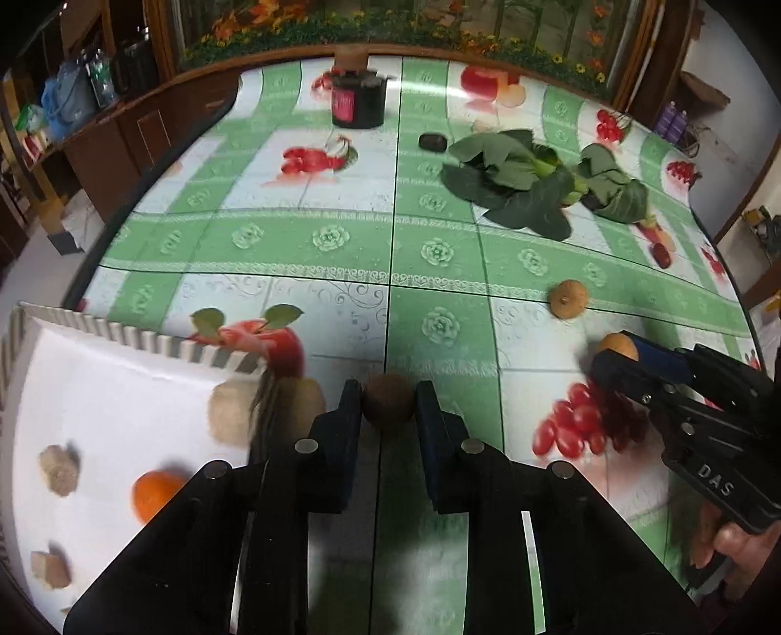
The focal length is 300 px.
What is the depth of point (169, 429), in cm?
11.1
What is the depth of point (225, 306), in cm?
15.4
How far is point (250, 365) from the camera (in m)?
0.105
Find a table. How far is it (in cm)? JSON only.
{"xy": [439, 326], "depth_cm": 15.7}
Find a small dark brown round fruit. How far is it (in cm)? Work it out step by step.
Position in the image: (389, 402)
Endpoints: (388, 373), (388, 431)
Span in the image = 431 - 373 = 58 px
Physical span: about 2.4 cm
Depth = focal length * physical span / span in the image = 300 * 2.4 / 58 = 12.4 cm
